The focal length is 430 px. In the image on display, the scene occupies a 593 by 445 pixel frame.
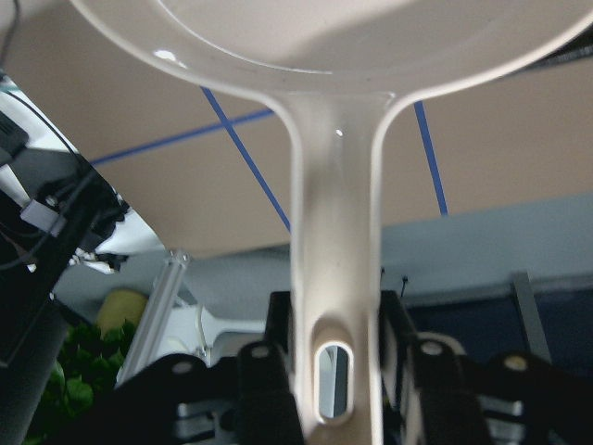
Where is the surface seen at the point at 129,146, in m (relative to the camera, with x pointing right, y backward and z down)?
(-0.226, -0.565, -0.098)

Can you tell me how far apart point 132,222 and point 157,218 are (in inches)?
3.53

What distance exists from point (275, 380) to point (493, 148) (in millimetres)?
493

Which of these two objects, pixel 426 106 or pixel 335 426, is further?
pixel 426 106

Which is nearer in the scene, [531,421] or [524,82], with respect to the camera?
[531,421]

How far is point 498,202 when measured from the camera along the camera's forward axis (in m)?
0.565

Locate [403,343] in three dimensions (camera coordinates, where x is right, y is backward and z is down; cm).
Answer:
(2.7, -11.3, 3.2)

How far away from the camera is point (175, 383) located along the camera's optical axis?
0.096 meters

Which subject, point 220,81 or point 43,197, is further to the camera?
point 43,197

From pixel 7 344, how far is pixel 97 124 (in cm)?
30.3

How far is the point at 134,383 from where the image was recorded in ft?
0.312

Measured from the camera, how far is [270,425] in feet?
0.262

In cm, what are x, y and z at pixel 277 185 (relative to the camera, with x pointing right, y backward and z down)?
(-3.1, -58.3, -4.8)

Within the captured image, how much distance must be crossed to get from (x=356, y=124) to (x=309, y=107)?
0.018 m

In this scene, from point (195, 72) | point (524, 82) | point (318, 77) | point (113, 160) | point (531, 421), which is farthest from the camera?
point (113, 160)

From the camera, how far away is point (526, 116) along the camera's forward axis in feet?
1.567

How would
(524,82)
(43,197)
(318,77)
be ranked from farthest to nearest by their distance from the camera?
(43,197)
(524,82)
(318,77)

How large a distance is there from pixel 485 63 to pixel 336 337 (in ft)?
0.360

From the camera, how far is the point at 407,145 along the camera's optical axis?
20.38 inches

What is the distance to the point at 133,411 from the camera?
8.8 cm

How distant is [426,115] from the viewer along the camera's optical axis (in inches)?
19.22

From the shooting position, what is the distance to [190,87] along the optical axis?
0.493 meters

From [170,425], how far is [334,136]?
3.94 inches
